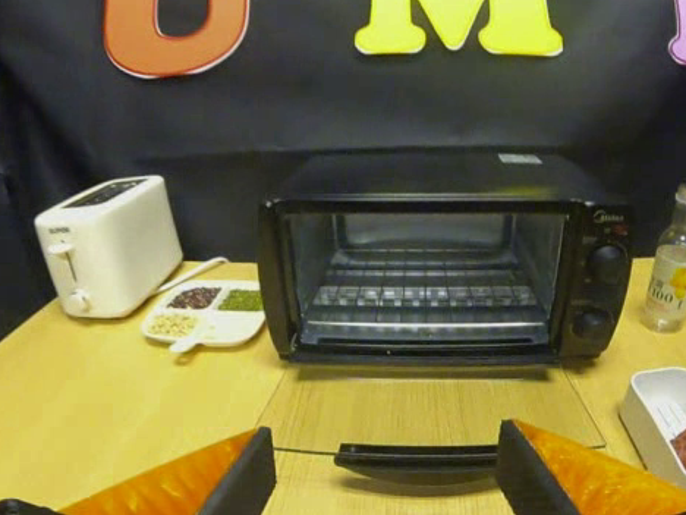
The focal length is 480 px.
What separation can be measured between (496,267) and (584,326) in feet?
0.584

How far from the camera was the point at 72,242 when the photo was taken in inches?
19.64

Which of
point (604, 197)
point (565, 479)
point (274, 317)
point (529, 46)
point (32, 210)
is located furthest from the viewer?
point (32, 210)

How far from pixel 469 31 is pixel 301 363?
0.577m

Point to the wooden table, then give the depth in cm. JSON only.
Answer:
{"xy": [72, 418], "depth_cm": 37.7}

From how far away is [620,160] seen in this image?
0.646 meters

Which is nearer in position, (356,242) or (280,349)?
(280,349)

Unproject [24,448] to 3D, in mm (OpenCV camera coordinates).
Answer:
(-304, 203, 328)

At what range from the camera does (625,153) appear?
0.641 m

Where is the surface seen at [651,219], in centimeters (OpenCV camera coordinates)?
(52.7, -7.0, 67.5)

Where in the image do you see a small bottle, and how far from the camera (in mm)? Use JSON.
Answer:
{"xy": [676, 258], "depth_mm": 397}

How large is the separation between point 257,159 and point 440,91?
0.986ft

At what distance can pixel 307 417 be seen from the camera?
38.7cm

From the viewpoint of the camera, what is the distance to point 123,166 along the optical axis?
28.02 inches

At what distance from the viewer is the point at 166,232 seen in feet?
2.205

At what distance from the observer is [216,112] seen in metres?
0.677

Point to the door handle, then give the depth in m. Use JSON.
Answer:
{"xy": [418, 458], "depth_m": 0.277}

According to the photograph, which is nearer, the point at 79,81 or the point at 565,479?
the point at 565,479

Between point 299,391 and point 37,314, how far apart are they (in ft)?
1.423

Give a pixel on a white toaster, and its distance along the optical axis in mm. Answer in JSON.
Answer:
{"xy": [109, 242], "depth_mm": 524}

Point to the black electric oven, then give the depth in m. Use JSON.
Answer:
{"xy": [439, 256], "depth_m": 0.582}

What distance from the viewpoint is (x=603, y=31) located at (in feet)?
1.905
